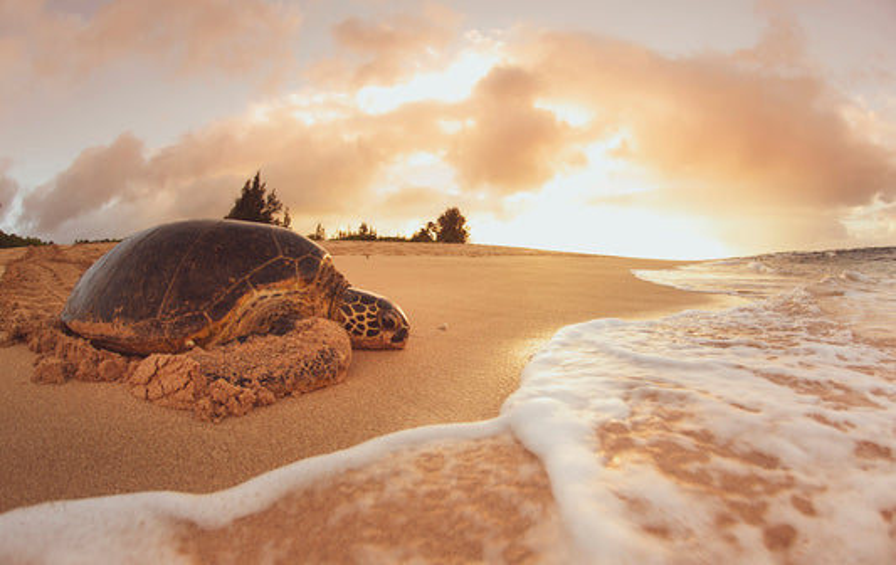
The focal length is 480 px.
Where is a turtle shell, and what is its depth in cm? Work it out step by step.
Position in the image: (199, 285)
Edges: (64, 311), (330, 264)
Size in pixels = sqrt((330 - 64)^2 + (311 - 264)^2) = 270 px
Actual size ≈ 85.0 cm
Distance from the camera = focal length * actual size / size in pixels = 480 * 85.0 / 270 = 151.1 cm
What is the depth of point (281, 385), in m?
1.207
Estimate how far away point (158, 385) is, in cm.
117.4
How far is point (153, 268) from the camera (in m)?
1.517
